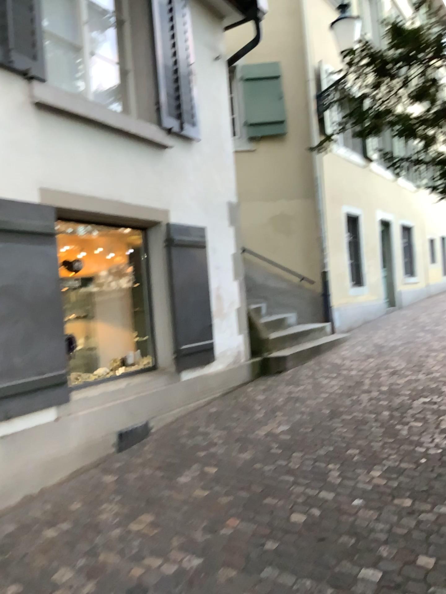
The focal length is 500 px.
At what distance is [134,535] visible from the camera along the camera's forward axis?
9.05 feet

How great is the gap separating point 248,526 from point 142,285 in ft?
8.72

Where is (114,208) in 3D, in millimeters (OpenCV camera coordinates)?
(-928, -702, 4273)

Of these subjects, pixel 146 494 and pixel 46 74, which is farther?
pixel 46 74

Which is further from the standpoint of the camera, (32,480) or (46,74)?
(46,74)

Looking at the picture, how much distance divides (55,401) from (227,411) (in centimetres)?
187

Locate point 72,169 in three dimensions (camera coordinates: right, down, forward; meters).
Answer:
(-1.17, -0.94, 3.88)

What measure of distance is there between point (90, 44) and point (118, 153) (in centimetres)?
101

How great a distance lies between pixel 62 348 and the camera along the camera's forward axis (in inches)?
143

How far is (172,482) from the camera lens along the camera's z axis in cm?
337

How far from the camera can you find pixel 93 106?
404cm

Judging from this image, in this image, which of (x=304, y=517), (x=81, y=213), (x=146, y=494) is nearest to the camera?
(x=304, y=517)

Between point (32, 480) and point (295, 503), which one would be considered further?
point (32, 480)

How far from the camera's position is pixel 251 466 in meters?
3.55

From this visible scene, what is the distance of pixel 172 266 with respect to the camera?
192 inches

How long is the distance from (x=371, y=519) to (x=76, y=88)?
4.02 meters

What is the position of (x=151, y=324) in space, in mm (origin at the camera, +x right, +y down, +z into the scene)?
(-682, 330, 4781)

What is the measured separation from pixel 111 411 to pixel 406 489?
226 cm

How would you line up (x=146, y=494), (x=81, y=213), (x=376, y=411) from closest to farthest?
(x=146, y=494) → (x=81, y=213) → (x=376, y=411)

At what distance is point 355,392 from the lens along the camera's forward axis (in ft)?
16.2

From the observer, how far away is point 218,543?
261cm

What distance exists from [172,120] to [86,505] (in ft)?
11.6

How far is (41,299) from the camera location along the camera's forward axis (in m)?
3.51
